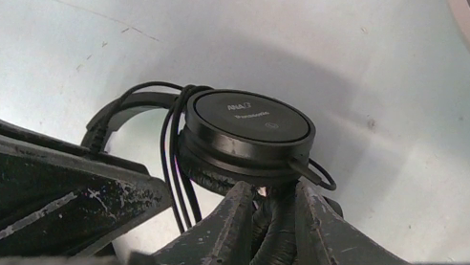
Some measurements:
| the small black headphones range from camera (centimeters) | 18.2 |
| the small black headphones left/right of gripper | left |
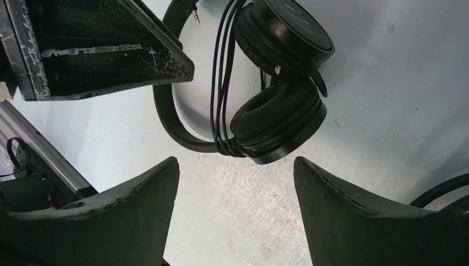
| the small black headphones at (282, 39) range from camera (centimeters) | 14.2 |
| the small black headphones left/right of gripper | right |
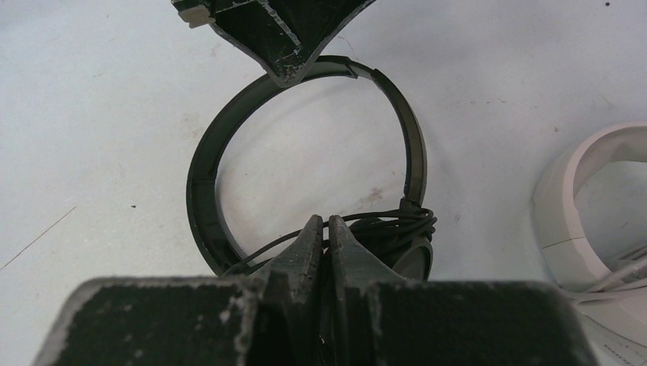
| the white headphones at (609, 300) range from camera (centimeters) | 20.7 |
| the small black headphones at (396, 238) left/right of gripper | right |
